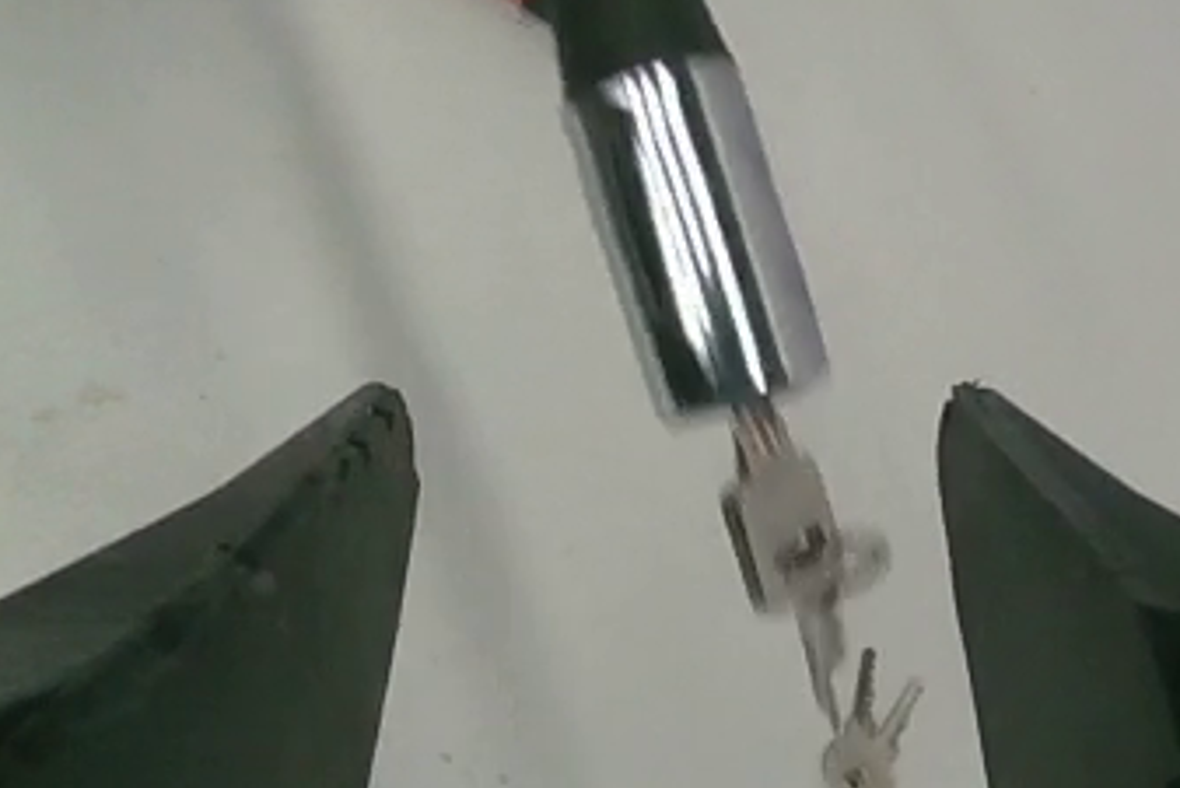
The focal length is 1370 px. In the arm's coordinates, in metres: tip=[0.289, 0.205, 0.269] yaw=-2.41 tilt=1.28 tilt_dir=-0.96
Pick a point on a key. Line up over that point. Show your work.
Key: pixel (866, 754)
Spot straight below the gripper: (681, 419)
Error right in the picture ≈ 0.156 m
Error up in the picture ≈ -0.027 m
Picture right, in the arm's axes = (cos(yaw), sin(yaw)) = (cos(-2.41), sin(-2.41)) = (-0.744, -0.668)
Picture up, in the arm's axes = (-sin(yaw), cos(yaw)) = (0.668, -0.744)
Move = error right × picture right + error up × picture up = 0.156 × (-0.744, -0.668) + (-0.027) × (0.668, -0.744) = (-0.134, -0.084) m
Target = tip + move = (0.289, 0.205) + (-0.134, -0.084) = (0.155, 0.121) m
Distance to move = √((-0.134)² + (-0.084)²) = 0.158 m
Lined up before moving (within 0.02 m)? 0.158 ≥ 0.02, so no
